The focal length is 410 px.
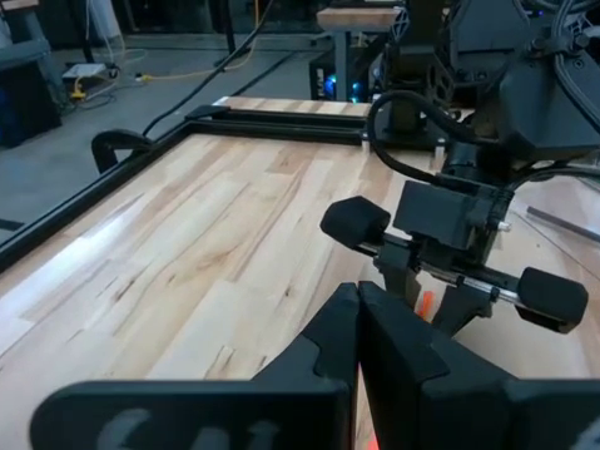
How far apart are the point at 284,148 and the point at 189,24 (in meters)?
5.130

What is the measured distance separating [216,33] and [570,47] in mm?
5506

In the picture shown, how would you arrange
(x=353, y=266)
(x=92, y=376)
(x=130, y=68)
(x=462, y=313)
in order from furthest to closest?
(x=130, y=68) → (x=353, y=266) → (x=92, y=376) → (x=462, y=313)

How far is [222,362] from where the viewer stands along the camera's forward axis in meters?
0.319

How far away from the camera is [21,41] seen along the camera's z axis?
3.191m

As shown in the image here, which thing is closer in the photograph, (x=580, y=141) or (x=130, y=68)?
(x=580, y=141)

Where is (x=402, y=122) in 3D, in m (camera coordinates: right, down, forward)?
(0.152, -0.152, 0.594)

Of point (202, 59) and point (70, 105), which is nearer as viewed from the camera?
point (70, 105)

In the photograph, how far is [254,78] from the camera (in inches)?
143.92

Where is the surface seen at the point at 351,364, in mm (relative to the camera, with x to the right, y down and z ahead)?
(8, 22, 64)

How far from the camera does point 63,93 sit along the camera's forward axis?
343.2cm

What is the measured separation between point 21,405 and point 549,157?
0.392 meters

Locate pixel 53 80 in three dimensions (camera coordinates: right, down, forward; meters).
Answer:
(-1.960, -1.146, 3.298)

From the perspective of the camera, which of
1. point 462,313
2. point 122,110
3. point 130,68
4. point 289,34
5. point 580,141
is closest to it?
point 580,141

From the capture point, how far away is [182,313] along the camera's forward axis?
1.198 feet

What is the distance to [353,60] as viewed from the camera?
1980 millimetres

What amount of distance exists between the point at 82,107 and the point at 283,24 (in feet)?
8.387

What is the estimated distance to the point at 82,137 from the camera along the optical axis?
300.0 cm

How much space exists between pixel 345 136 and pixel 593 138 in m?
0.442

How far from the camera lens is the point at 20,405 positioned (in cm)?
30.3

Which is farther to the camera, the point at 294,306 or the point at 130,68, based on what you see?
the point at 130,68

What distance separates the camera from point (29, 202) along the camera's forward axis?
7.367ft

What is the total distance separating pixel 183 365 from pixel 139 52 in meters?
5.766
